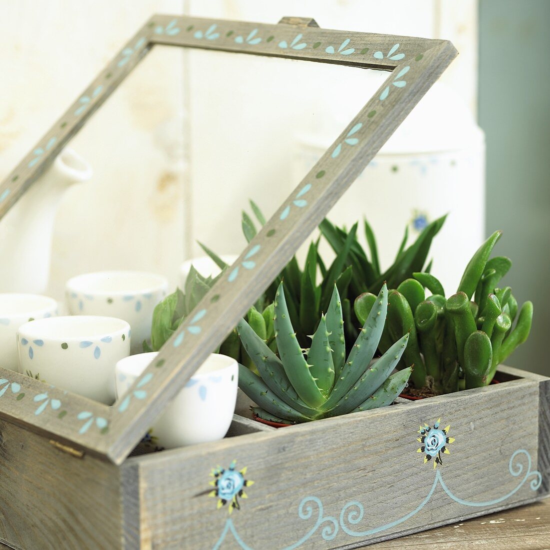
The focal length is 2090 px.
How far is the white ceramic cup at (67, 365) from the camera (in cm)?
120.0
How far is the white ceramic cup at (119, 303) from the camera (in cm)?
129.6
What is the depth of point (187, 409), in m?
1.151
